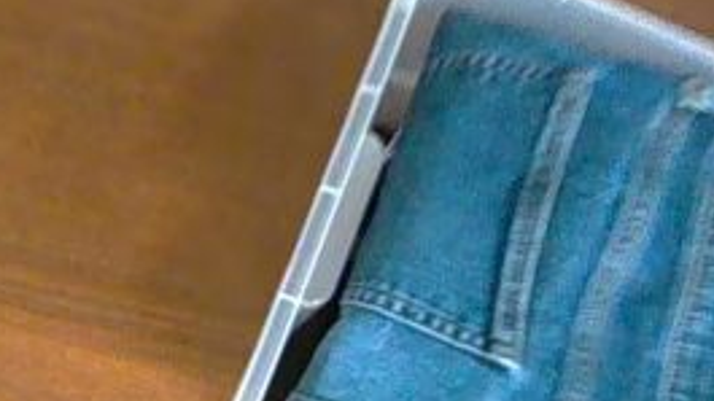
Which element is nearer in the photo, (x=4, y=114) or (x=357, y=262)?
(x=357, y=262)

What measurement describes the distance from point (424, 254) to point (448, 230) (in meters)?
0.016

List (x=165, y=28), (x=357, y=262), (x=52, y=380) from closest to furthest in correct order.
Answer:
(x=357, y=262)
(x=52, y=380)
(x=165, y=28)

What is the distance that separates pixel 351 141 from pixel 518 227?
0.088 meters

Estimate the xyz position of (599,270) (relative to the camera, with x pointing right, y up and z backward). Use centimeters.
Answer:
(10.7, -3.2, -41.9)

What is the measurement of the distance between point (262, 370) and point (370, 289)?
0.214ft

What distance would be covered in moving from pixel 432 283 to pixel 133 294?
0.176 m

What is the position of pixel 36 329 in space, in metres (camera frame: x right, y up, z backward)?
(-0.177, -0.072, -0.461)

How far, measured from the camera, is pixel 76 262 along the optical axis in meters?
0.473

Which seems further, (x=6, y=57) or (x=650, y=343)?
(x=6, y=57)

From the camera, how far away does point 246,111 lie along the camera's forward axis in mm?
512

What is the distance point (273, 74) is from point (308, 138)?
44 mm

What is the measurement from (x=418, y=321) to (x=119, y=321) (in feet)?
0.580

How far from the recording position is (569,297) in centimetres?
41.4

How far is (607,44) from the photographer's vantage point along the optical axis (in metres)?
0.434

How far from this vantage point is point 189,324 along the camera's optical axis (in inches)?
19.00

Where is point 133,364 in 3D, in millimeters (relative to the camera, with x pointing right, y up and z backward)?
(-124, -91, -471)

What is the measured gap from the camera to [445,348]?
397 mm

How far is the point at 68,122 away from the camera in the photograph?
0.486 meters

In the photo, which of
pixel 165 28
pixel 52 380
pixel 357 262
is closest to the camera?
pixel 357 262

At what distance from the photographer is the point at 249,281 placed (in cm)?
49.5

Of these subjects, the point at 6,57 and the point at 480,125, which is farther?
the point at 6,57

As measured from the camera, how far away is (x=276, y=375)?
41.0 cm
